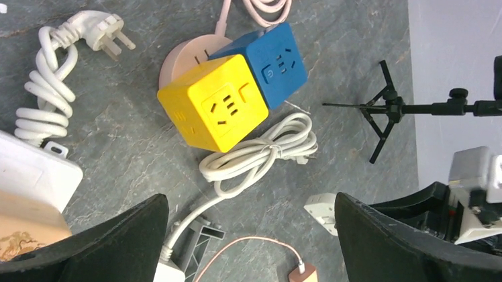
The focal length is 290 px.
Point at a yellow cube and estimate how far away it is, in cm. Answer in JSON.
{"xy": [212, 102], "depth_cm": 21.7}
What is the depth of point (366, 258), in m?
0.107
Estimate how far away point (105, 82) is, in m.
0.248
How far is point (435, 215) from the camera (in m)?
0.268
